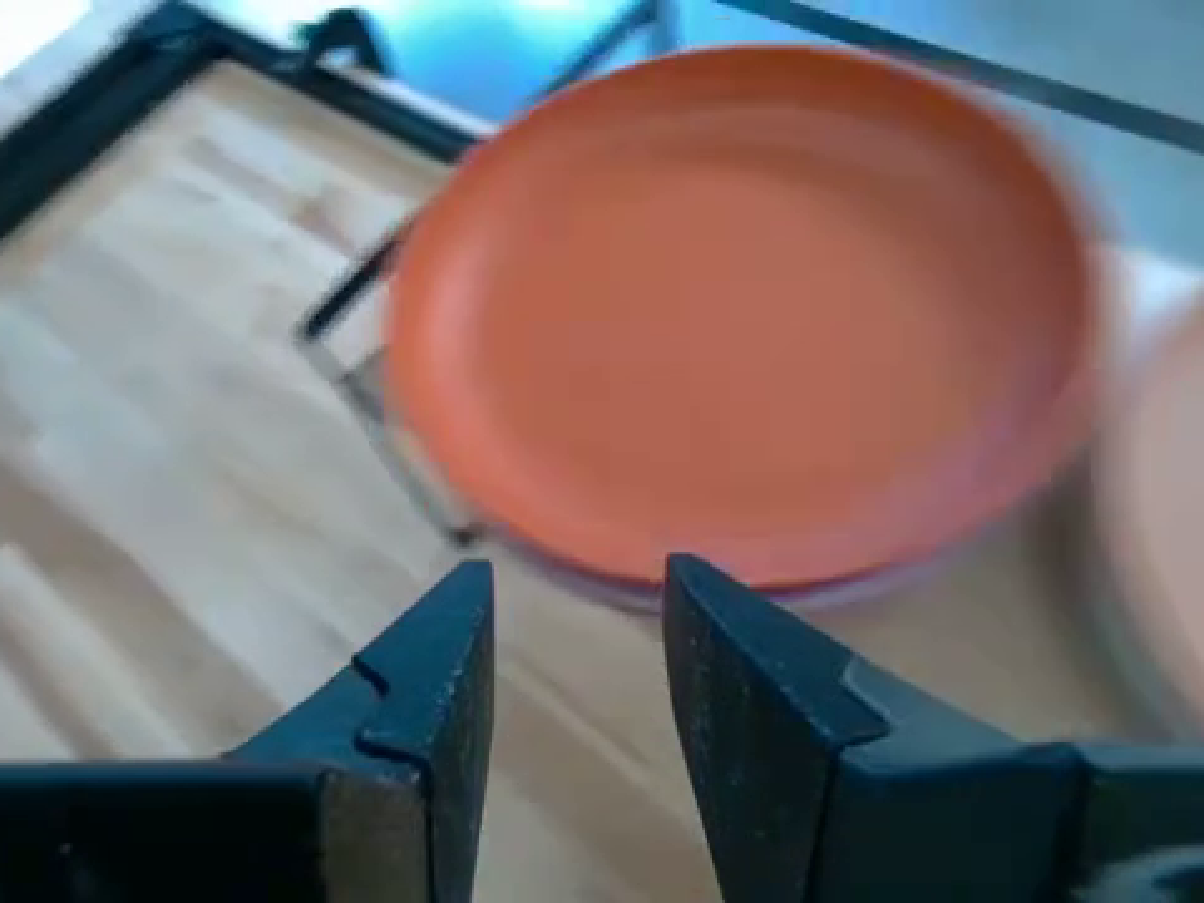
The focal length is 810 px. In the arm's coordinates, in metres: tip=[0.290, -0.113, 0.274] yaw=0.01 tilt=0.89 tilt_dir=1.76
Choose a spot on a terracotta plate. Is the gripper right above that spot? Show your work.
Terracotta plate: at (1195, 462)
Spot straight below the gripper: (663, 812)
Gap right in the picture ≈ 0.155 m
Gap up in the picture ≈ 0.068 m
Picture right, in the arm's axes = (cos(yaw), sin(yaw)) = (cos(0.01), sin(0.01)) = (1.000, 0.010)
Picture up, in the arm's axes = (-sin(yaw), cos(yaw)) = (-0.010, 1.000)
Move = gap right · picture right + gap up · picture up = 0.155 · (1.000, 0.010) + 0.068 · (-0.010, 1.000) = (0.154, 0.070) m
Goal = tip + move = (0.290, -0.113) + (0.154, 0.070) = (0.444, -0.043) m
Distance to move = √(0.154² + 0.070²) = 0.169 m
Lined up (within 0.02 m)? 0.169 ≥ 0.02, so no
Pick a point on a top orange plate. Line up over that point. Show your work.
Top orange plate: at (743, 314)
Spot straight below the gripper: (663, 812)
Gap right in the picture ≈ 0.041 m
Gap up in the picture ≈ 0.116 m
Picture right, in the arm's axes = (cos(yaw), sin(yaw)) = (cos(0.01), sin(0.01)) = (1.000, 0.010)
Picture up, in the arm's axes = (-sin(yaw), cos(yaw)) = (-0.010, 1.000)
Move = gap right · picture right + gap up · picture up = 0.041 · (1.000, 0.010) + 0.116 · (-0.010, 1.000) = (0.040, 0.116) m
Goal = tip + move = (0.290, -0.113) + (0.040, 0.116) = (0.330, 0.003) m
Distance to move = √(0.040² + 0.116²) = 0.123 m
Lined up already (within 0.02 m)? 0.123 ≥ 0.02, so no
